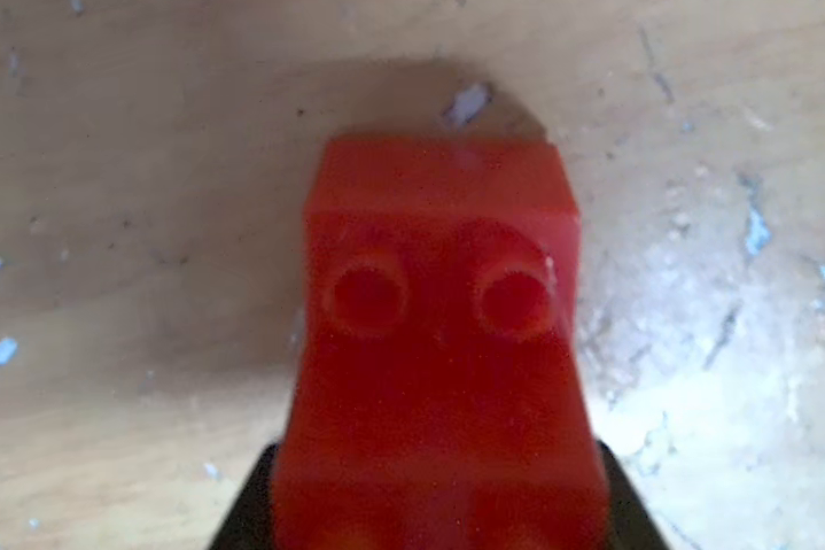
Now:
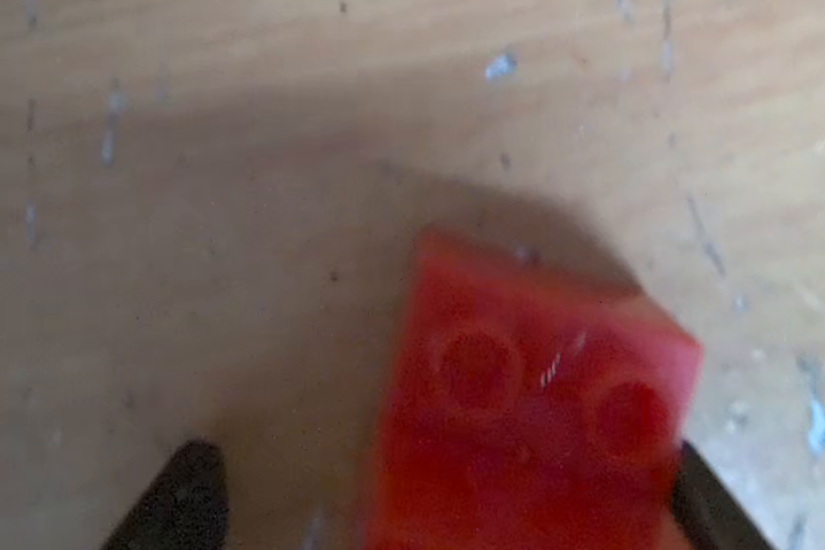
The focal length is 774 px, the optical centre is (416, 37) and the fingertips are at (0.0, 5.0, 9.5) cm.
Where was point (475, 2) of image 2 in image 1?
out of view
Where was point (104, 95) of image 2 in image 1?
out of view
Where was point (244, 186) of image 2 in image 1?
[210, 30]
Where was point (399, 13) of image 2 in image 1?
out of view
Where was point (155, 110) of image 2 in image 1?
out of view
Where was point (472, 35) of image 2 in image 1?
out of view
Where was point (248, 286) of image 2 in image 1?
[222, 121]
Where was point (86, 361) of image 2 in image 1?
[83, 189]
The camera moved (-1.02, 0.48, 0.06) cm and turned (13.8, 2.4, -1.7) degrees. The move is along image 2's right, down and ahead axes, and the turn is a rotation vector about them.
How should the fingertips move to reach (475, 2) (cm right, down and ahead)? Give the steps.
Match in image 1: out of view, so can't triangulate
Depth ~ 10.0 cm
Right of the camera = (x - centre x) * depth / focal length = (475 - 416) * 10.0 / 774 = 0.8 cm
Down from the camera = (y - centre y) * depth / focal length = (2 - 37) * 10.0 / 774 = -0.5 cm
From the fingertips = (right, down, depth) - fingertips = (0.8, -0.5, 10.0) - (0.0, 5.0, 9.5) = (0.8, -5.5, 0.5) cm
If I closed now, would that point be between the fingertips? no
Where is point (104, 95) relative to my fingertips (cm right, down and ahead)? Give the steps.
Match in image 1: out of view, so can't triangulate
Depth ~ 9.8 cm
Right of the camera = (x - centre x) * depth / focal length = (104 - 416) * 9.8 / 774 = -4.0 cm
Down from the camera = (y - centre y) * depth / focal length = (95 - 37) * 9.8 / 774 = 0.7 cm
From the fingertips = (right, down, depth) - fingertips = (-4.0, 0.7, 9.8) - (0.0, 5.0, 9.5) = (-4.0, -4.3, 0.3) cm
If I closed now, would that point be between the fingertips? no
